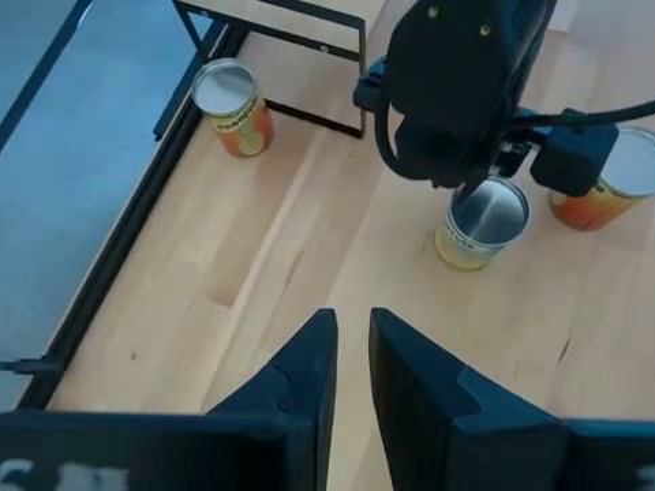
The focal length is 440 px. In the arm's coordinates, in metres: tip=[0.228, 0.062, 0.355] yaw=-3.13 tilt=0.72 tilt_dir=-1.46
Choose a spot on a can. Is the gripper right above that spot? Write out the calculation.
Can: at (639, 171)
Spot straight below the gripper: (350, 396)
Error right in the picture ≈ 0.258 m
Error up in the picture ≈ 0.179 m
Picture right, in the arm's axes = (cos(yaw), sin(yaw)) = (cos(-3.13), sin(-3.13)) = (-1.000, -0.012)
Picture up, in the arm's axes = (-sin(yaw), cos(yaw)) = (0.012, -1.000)
Move = error right × picture right + error up × picture up = 0.258 × (-1.000, -0.012) + 0.179 × (0.012, -1.000) = (-0.256, -0.182) m
Goal = tip + move = (0.228, 0.062) + (-0.256, -0.182) = (-0.028, -0.120) m
Distance to move = √((-0.256)² + (-0.182)²) = 0.314 m
Lined up (within 0.02 m)? 0.314 ≥ 0.02, so no
